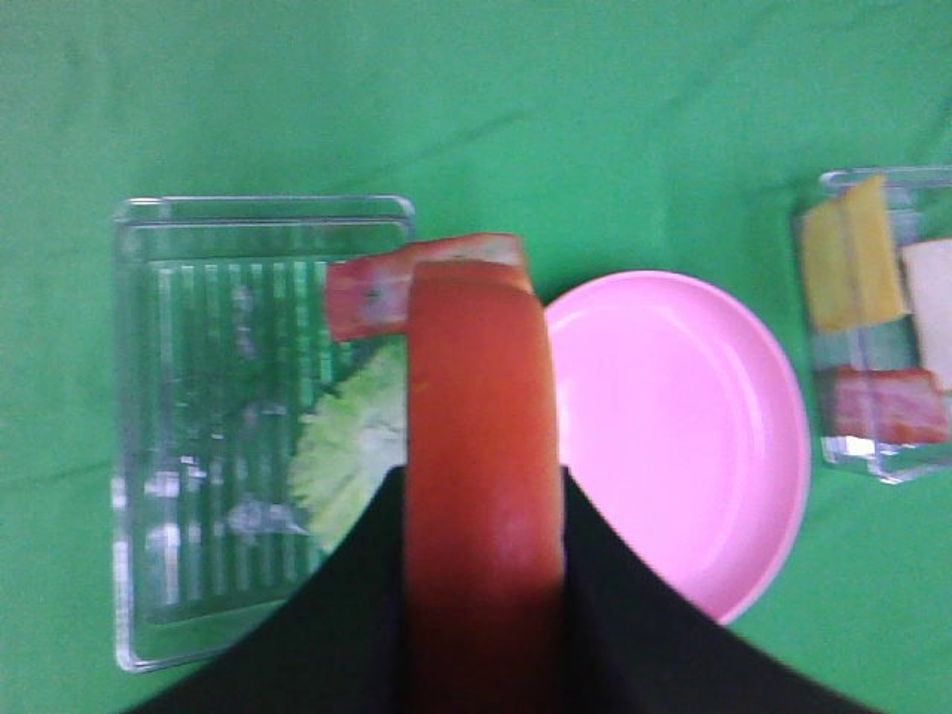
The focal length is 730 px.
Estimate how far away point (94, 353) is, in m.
0.349
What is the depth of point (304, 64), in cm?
40.6
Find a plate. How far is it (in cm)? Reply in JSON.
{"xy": [686, 435], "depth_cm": 44.7}
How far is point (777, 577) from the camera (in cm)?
46.4
